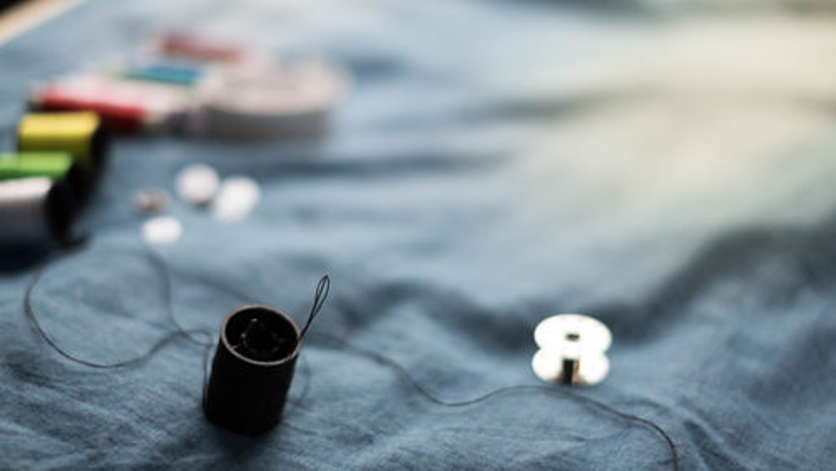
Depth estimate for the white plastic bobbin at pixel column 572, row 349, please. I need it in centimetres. Relative to the camera, the white plastic bobbin at pixel column 572, row 349 sits at a depth of 35.3 cm.
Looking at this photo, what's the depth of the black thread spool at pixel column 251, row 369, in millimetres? The z-distance from the camera to the black thread spool at pixel column 251, row 369 is 317 mm.
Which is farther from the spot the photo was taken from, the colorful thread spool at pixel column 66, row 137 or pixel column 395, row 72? Between pixel column 395, row 72 and the colorful thread spool at pixel column 66, row 137, the one that lies farther from the camera is pixel column 395, row 72.
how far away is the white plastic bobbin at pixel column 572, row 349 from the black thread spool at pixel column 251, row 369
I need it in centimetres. The real-world distance between the black thread spool at pixel column 251, row 369 and the white plastic bobbin at pixel column 572, row 349 is approximately 9.1 cm.
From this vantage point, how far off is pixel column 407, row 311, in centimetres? Looking through the camera, pixel column 407, row 311 is about 37.8 cm away.
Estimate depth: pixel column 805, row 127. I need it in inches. Measured from the camera, pixel column 805, row 127 is 17.5 in away.
